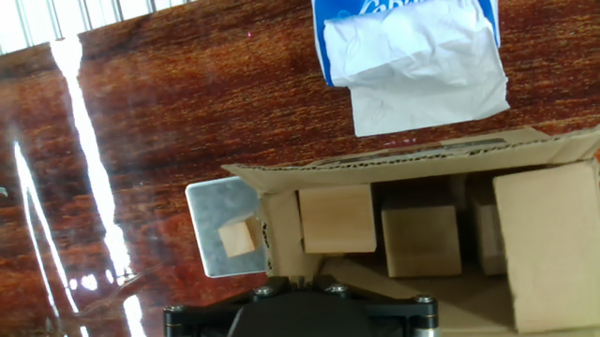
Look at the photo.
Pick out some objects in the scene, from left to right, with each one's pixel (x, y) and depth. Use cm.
silver metal tray: [212, 204]; 44.9 cm
wooden block: [238, 238]; 41.3 cm
wooden block: [337, 219]; 36.5 cm
wooden block: [420, 241]; 35.7 cm
white tissue: [428, 63]; 34.8 cm
wooden block: [483, 207]; 33.7 cm
cardboard box: [549, 217]; 25.0 cm

